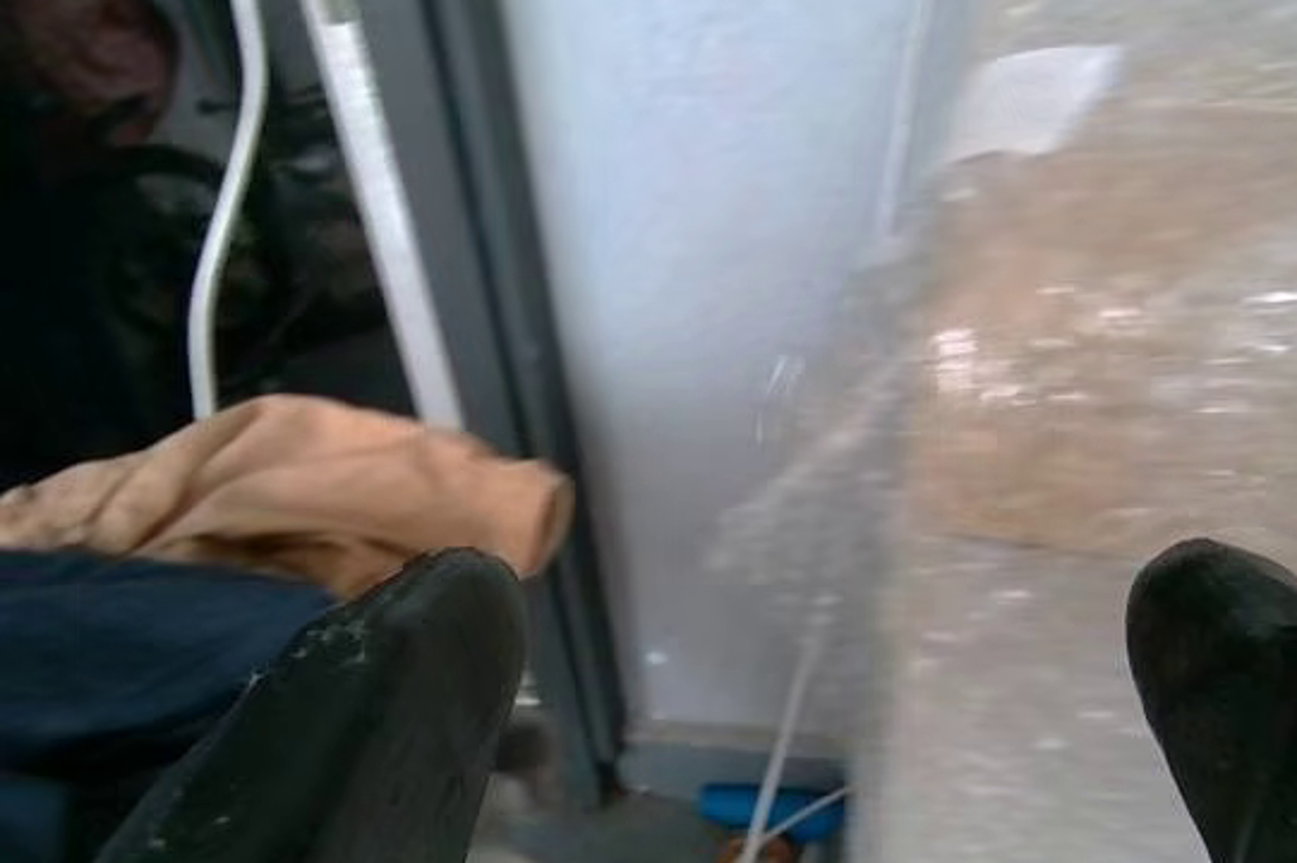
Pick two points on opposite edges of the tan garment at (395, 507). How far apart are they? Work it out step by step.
Real size ~ 18.1 cm
Opposite edges: (91, 462), (565, 532)
Size in pixels = sqrt((565 - 91)**2 + (532 - 462)**2) = 479 px
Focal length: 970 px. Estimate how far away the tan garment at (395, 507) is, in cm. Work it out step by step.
Distance = focal length * real size / size in pixels = 970 * 18.1 / 479 = 36.7 cm
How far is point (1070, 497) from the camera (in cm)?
17.8
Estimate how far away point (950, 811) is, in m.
0.23
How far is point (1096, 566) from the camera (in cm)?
18.4
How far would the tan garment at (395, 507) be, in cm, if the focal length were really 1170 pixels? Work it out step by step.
Distance = focal length * real size / size in pixels = 1170 * 18.1 / 479 = 44.2 cm
